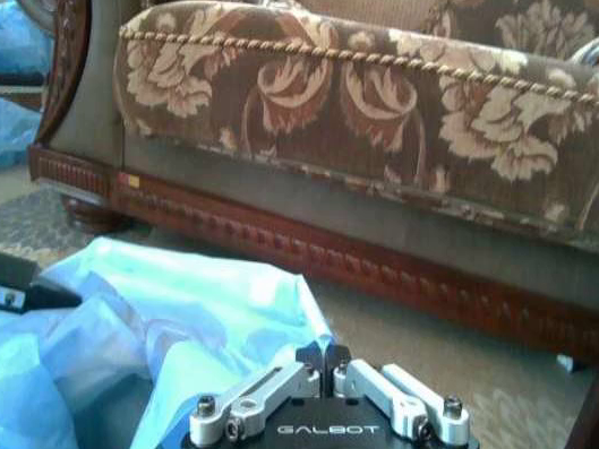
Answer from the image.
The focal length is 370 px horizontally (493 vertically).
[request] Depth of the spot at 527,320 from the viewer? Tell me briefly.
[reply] Roughly 73.9 centimeters from the viewpoint.
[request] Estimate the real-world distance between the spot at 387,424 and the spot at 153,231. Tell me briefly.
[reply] Around 102.2 centimeters, point to point.
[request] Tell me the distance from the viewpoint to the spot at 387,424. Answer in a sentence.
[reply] The spot at 387,424 sits about 13.0 centimeters away.
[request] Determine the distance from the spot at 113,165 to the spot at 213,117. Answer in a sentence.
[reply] I'd say 33.8 centimeters.
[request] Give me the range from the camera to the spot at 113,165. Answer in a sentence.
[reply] The depth is 88.6 centimeters.
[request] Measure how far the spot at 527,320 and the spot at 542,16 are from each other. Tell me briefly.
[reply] Approximately 75.6 centimeters.
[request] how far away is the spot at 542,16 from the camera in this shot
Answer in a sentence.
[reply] The depth is 110.1 centimeters.
